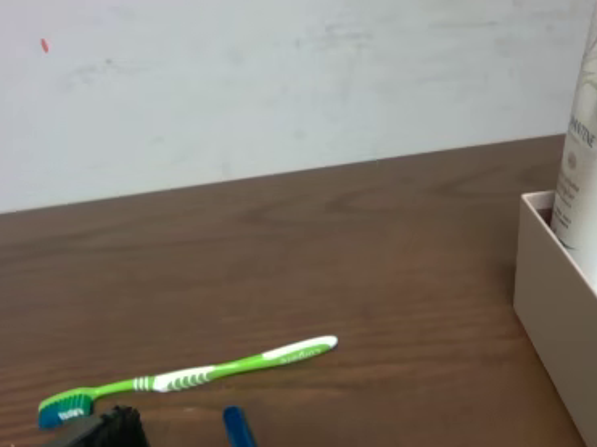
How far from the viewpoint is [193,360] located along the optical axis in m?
0.367

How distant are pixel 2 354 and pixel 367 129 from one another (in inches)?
15.94

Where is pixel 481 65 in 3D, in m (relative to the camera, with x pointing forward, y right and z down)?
(0.569, 0.206, -0.179)

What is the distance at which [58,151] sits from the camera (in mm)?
607

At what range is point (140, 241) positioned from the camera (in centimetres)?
52.9

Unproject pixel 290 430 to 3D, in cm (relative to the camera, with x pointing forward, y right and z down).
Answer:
(29.9, -0.4, 11.9)

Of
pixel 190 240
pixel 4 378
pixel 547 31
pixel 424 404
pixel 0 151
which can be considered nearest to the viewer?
pixel 424 404

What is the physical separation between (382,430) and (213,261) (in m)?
0.239

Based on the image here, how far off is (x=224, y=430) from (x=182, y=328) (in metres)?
0.109

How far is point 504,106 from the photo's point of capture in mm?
593

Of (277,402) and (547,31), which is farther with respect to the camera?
(547,31)

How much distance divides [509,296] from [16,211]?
21.26 inches

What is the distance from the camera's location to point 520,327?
1.106ft

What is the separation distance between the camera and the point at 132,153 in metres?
0.610

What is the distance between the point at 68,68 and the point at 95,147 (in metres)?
0.083

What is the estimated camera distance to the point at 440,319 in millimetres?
358

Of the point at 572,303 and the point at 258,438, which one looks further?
the point at 258,438

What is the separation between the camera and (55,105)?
583 millimetres

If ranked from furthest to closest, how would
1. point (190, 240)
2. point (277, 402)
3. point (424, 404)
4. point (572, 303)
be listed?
point (190, 240) → point (277, 402) → point (424, 404) → point (572, 303)

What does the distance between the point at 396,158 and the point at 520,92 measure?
16.4 centimetres

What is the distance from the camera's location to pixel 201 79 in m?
0.573

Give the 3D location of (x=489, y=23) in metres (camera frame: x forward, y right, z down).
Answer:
(0.549, 0.208, -0.218)

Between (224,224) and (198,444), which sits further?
(224,224)
